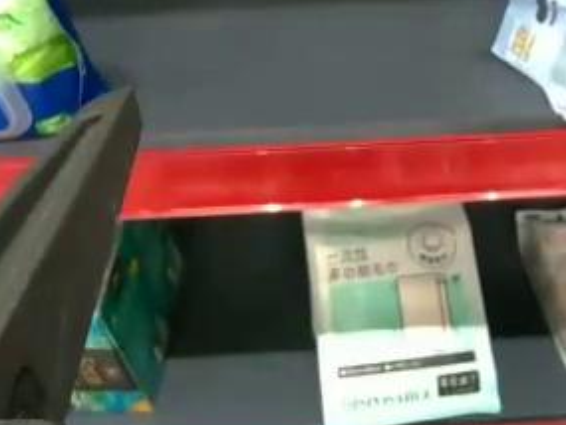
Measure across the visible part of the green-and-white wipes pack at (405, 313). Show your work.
True span ≈ 16.4 cm
Endpoints: (315, 324), (481, 305)
Span in pixels = √((481 - 315)² + (324 - 305)²) = 167 px
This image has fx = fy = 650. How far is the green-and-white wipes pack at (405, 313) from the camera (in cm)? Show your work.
Distance from the camera = focal length × true span / span in pixels = 650 × 16.4 / 167 = 63.8 cm
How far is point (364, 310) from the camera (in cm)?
63.1
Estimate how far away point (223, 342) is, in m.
0.686
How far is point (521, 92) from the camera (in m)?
0.382
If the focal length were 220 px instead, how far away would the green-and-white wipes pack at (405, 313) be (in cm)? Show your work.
Distance from the camera = focal length × true span / span in pixels = 220 × 16.4 / 167 = 21.6 cm
